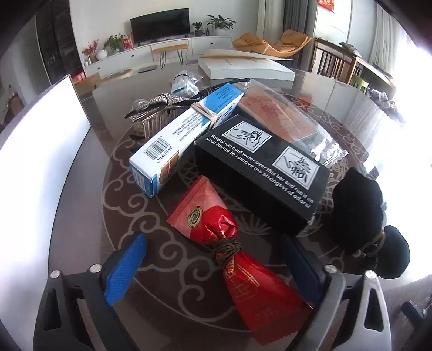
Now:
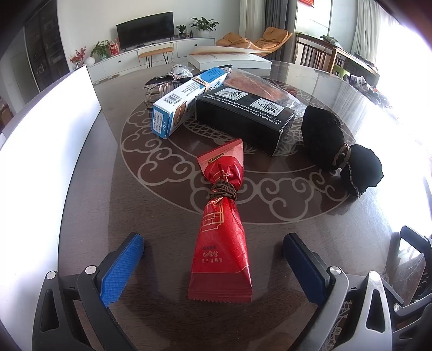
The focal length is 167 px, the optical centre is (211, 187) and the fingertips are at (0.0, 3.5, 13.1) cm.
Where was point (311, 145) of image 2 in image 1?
[341, 221]
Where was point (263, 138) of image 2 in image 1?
[284, 219]
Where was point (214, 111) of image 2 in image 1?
[221, 166]
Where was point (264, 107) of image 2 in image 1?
[293, 168]
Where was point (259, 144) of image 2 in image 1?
[278, 223]
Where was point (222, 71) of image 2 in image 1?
[237, 92]
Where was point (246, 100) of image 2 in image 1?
[267, 154]
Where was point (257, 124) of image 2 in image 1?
[280, 204]
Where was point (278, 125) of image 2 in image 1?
[309, 210]
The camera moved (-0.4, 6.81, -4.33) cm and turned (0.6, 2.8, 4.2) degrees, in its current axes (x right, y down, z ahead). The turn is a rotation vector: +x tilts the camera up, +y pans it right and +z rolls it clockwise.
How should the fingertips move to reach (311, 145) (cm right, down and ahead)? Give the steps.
In image 1: (341, 221)
Lens distortion: too large to triangulate
Depth by eye ≈ 14.7 cm
Right of the camera ≈ 10.5 cm
Down from the camera ≈ -4.4 cm
Offset = (right, down, depth) - fingertips = (10.5, -4.4, 14.7) - (0.0, 3.5, 13.1) = (10.5, -7.9, 1.6) cm
Would the fingertips close on that exact spot? no
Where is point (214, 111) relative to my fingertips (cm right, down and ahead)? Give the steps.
In image 1: (221, 166)
Lens distortion: too large to triangulate
Depth by eye ≈ 16.6 cm
Right of the camera ≈ 0.4 cm
Down from the camera ≈ -8.2 cm
Offset = (right, down, depth) - fingertips = (0.4, -8.2, 16.6) - (0.0, 3.5, 13.1) = (0.4, -11.7, 3.5) cm
Would the fingertips close on that exact spot? no
